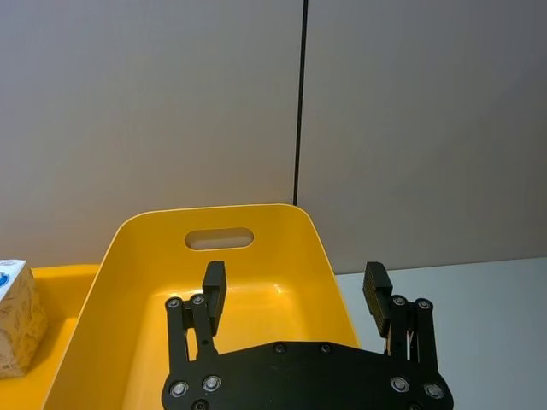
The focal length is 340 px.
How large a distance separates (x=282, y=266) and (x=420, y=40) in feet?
0.930

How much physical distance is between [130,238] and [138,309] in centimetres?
8.4

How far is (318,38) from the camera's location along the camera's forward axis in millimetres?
289

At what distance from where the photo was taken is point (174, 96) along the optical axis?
0.995 feet

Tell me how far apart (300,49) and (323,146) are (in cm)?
9.7

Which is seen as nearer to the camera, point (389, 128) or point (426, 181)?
point (389, 128)

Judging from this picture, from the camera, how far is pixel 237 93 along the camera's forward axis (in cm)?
30.8

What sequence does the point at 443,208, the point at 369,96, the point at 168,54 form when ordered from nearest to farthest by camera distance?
the point at 168,54, the point at 369,96, the point at 443,208

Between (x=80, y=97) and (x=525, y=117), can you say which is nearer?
(x=80, y=97)

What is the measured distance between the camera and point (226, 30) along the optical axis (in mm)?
278

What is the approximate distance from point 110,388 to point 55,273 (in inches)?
5.49

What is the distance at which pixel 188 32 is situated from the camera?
0.275 metres

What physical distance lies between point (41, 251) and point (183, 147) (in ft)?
0.698

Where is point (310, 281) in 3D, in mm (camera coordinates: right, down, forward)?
(38, 82, 361)

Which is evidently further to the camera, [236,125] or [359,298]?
[359,298]

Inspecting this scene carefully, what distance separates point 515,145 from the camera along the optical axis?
374mm

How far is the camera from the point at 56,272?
0.350m

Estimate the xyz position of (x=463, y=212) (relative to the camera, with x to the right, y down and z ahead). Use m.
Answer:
(0.239, 0.009, 0.422)

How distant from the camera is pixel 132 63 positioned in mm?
284

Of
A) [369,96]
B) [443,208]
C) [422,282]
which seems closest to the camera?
[369,96]

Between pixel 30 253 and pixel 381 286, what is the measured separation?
1.305 ft

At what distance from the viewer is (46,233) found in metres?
0.367

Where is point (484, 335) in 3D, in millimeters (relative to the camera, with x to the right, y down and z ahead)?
(239, 149, 380)
